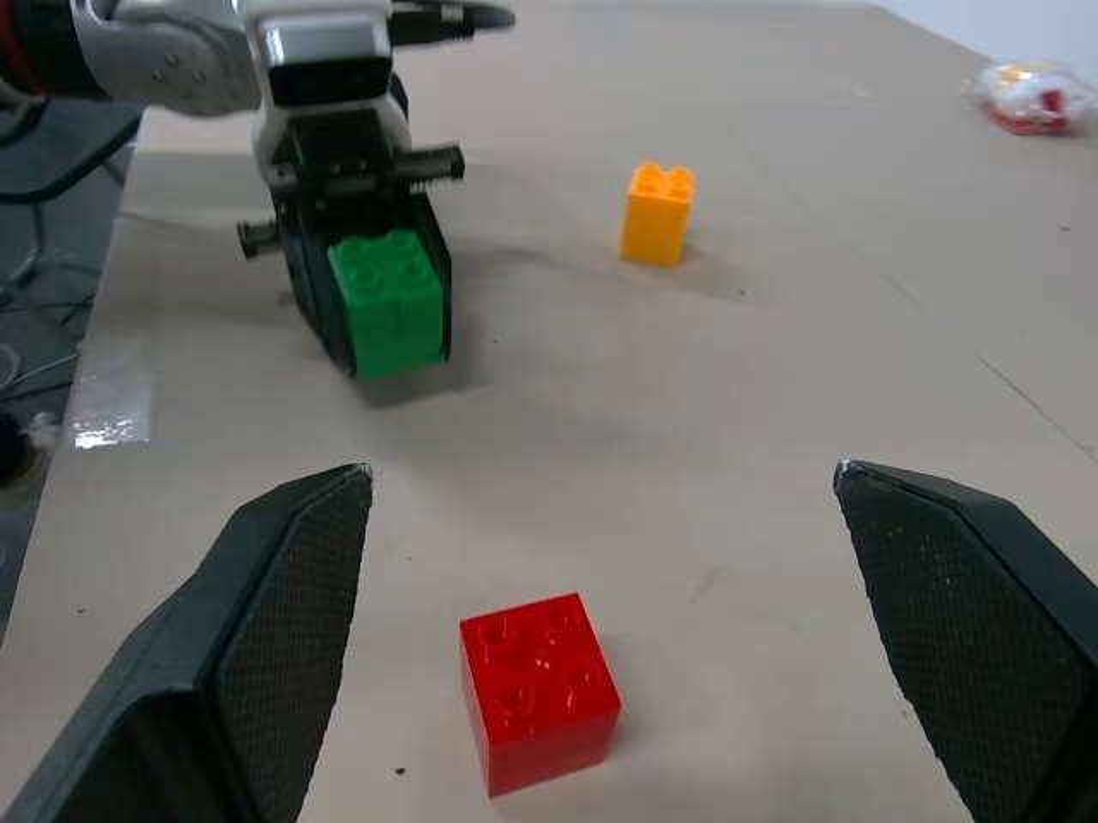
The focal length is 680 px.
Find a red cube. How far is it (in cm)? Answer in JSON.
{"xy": [537, 690], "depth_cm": 14.7}
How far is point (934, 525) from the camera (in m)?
0.078
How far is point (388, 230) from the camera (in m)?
0.247
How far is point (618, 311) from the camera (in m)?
0.310
